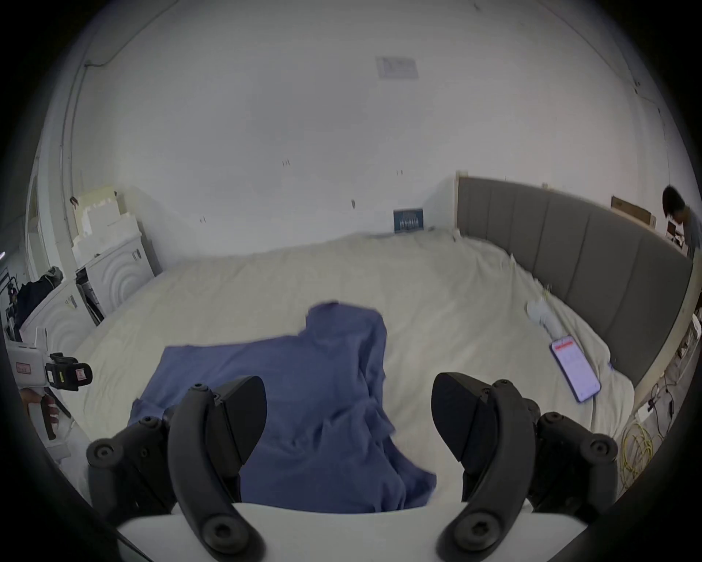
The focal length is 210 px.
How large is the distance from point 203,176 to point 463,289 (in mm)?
1482

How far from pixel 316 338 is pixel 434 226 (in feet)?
3.300

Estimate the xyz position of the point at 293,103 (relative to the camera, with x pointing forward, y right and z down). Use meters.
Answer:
(0.821, -0.313, -0.960)

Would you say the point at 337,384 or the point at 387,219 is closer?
the point at 337,384

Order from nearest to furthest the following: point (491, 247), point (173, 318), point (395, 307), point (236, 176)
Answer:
point (395, 307) → point (173, 318) → point (491, 247) → point (236, 176)

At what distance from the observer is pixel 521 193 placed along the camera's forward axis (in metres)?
0.506

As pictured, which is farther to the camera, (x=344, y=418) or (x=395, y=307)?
(x=395, y=307)

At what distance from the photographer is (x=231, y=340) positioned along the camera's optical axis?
474 mm

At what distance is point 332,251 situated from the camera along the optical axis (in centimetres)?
94.2

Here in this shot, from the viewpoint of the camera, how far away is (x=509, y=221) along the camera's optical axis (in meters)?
0.598

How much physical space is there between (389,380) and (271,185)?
1129mm

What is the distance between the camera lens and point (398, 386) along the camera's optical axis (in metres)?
0.339

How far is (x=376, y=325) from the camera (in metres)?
0.463

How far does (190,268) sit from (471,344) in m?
1.438

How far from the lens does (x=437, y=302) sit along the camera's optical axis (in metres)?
0.515

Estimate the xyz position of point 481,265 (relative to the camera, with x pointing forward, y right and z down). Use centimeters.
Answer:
(63.1, 45.1, -5.7)

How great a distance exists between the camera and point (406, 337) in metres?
0.433

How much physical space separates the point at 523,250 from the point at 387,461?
0.715 meters

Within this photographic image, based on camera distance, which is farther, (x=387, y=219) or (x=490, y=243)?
(x=387, y=219)

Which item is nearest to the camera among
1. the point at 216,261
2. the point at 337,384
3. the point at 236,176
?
the point at 337,384

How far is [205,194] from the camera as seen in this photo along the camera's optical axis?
3.384ft

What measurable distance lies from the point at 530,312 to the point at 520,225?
0.324 metres

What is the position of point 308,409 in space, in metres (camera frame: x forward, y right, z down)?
(0.312, -0.074, 0.222)
